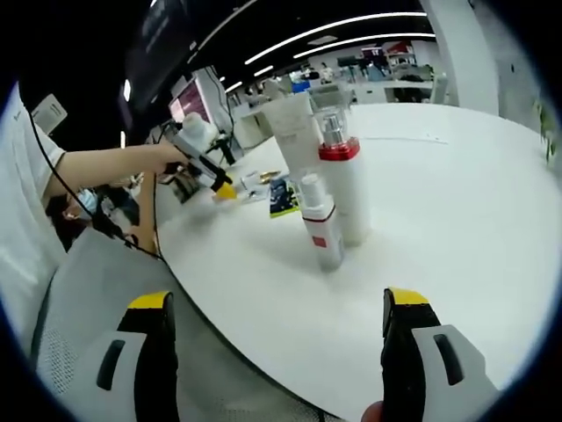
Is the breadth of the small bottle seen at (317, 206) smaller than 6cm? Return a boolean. True
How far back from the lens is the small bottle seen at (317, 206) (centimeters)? It's about 16.6cm away.
